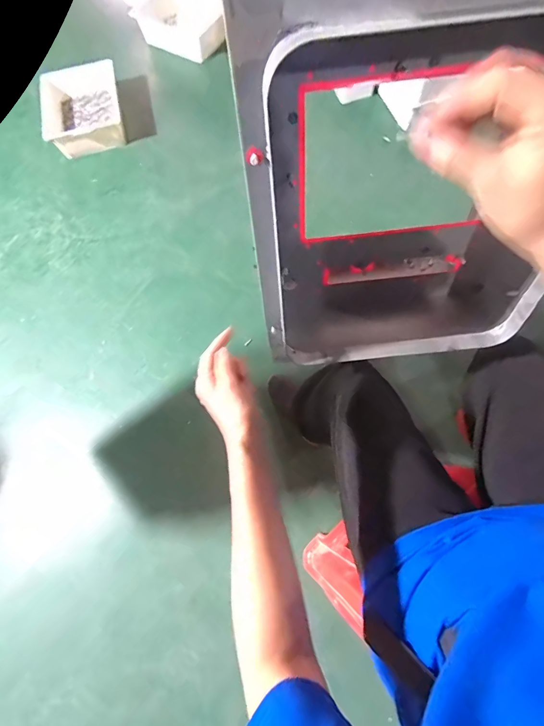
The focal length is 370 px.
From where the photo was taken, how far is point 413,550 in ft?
1.42

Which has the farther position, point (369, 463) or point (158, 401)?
point (158, 401)

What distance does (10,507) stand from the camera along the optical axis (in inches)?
43.23

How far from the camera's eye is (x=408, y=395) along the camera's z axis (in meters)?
1.02

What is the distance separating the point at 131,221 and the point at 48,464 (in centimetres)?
85.0

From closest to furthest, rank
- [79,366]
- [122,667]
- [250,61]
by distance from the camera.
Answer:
[250,61] → [122,667] → [79,366]

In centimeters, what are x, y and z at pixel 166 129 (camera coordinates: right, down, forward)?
(-42.0, -92.8, 146.6)

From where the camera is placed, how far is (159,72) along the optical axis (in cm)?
160.8

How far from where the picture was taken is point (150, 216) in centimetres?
128.5

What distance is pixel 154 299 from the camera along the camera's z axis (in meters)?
1.23

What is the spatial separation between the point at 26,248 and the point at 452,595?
1.57m

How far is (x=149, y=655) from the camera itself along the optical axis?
874mm

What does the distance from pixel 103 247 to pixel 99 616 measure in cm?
111.7

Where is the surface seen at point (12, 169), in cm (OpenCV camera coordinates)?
(-101.9, -75.8, 144.8)

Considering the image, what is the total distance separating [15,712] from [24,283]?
47.37 inches

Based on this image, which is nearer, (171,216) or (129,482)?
(129,482)

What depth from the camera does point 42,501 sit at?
44.56 inches

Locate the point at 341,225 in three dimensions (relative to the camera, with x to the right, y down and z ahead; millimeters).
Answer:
(237, -466, 1248)

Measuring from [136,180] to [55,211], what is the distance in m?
0.32

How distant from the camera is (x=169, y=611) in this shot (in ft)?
3.02

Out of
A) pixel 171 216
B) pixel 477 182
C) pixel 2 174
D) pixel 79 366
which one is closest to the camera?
pixel 477 182

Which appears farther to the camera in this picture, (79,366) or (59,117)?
(59,117)

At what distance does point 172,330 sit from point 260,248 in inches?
32.80
